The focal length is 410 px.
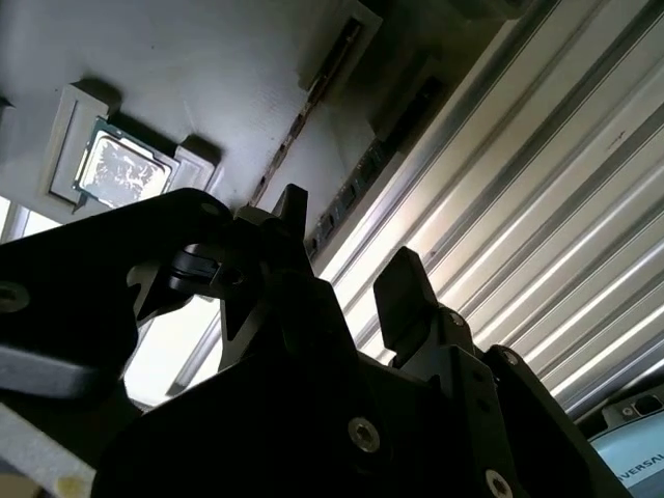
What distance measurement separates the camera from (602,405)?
0.927 ft

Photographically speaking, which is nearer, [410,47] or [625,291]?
[410,47]

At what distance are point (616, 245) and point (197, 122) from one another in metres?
0.225

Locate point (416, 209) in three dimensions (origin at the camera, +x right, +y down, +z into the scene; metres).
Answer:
(0.044, -0.020, 0.209)

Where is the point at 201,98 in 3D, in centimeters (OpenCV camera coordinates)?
(-5.5, -6.4, 17.4)

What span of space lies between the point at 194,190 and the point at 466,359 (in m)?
0.082

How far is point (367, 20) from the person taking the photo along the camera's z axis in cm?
14.1

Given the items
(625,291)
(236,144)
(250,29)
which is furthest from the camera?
(625,291)

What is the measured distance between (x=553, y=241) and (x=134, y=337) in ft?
0.709

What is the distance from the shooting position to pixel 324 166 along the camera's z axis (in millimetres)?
190

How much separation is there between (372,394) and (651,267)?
9.26 inches

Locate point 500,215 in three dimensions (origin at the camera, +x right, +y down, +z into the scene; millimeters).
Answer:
(88, -17, 212)

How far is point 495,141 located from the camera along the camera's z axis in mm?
192

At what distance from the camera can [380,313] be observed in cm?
14.4

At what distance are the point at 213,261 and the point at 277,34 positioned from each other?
0.108m

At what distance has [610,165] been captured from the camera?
0.199m

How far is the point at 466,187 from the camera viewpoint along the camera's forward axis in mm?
204

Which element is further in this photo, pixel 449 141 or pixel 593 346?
pixel 593 346

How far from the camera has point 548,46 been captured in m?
0.172

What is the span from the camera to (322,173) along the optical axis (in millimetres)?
191

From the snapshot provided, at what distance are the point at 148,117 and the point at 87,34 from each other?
37 millimetres

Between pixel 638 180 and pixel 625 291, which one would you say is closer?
pixel 638 180

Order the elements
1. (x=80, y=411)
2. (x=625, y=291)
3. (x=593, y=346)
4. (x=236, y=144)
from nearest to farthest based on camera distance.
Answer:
1. (x=80, y=411)
2. (x=236, y=144)
3. (x=625, y=291)
4. (x=593, y=346)
